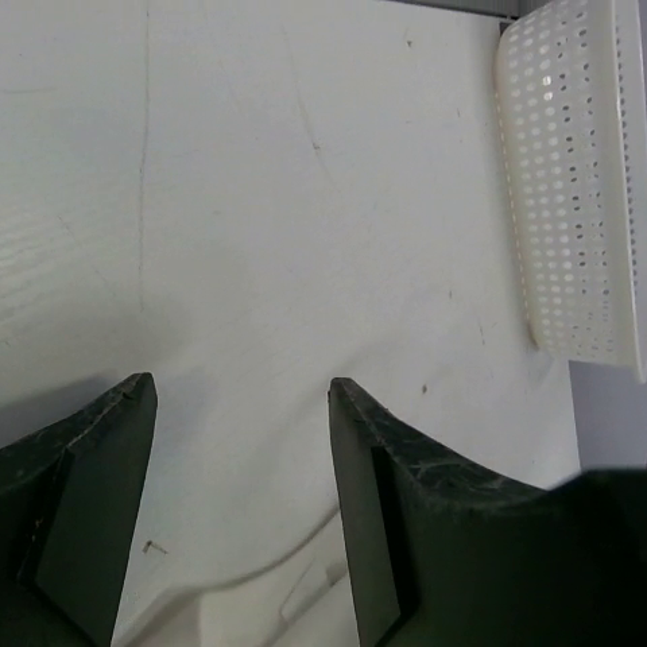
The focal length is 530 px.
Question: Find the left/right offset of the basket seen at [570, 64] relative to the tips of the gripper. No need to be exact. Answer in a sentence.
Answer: The side offset from the fingertips to the basket works out to 231 mm to the right.

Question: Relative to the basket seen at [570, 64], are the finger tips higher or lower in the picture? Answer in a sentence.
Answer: The finger tips are lower in the picture.

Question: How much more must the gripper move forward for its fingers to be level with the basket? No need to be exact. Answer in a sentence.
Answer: In the gripper's forward direction, the gap from the tips to the basket measures 313 mm.

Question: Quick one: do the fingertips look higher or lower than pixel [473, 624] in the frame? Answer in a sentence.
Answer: The fingertips are higher in the frame.

